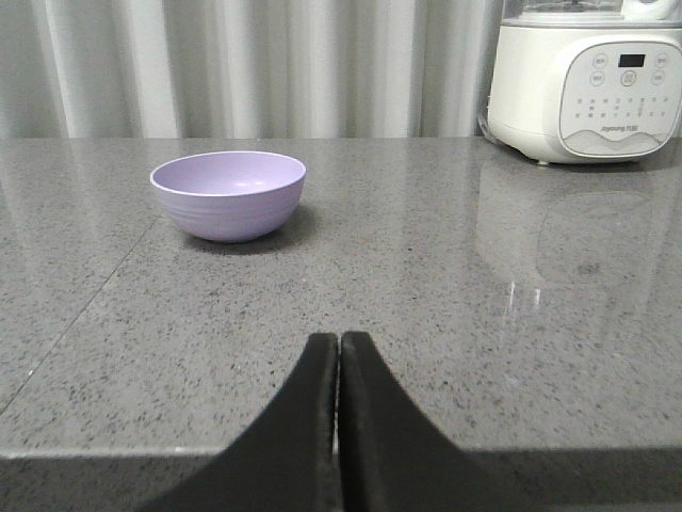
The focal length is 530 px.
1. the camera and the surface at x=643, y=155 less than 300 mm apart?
no
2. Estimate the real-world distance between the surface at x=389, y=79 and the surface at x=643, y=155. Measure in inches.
About 15 in, straight-line.
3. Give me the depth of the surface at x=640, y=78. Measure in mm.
Estimated at 604 mm.
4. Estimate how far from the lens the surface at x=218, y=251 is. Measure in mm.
Depth: 447 mm.
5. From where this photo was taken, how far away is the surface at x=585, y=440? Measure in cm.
Approximately 26 cm.
